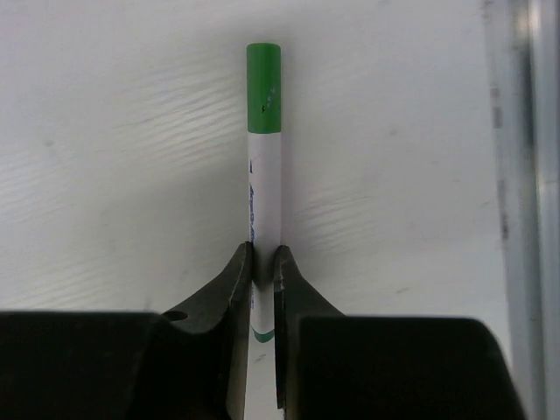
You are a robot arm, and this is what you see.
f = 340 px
<question>So which is further, the pen at (264, 184) or the metal rail at (516, 175)?</question>
<answer>the metal rail</answer>
<question>Looking at this photo, what's the depth of pixel (99, 290)?</question>
<answer>15.5 cm</answer>
<question>Tell me the distance between the camera and pixel (377, 101).</question>
<answer>13.3 cm</answer>
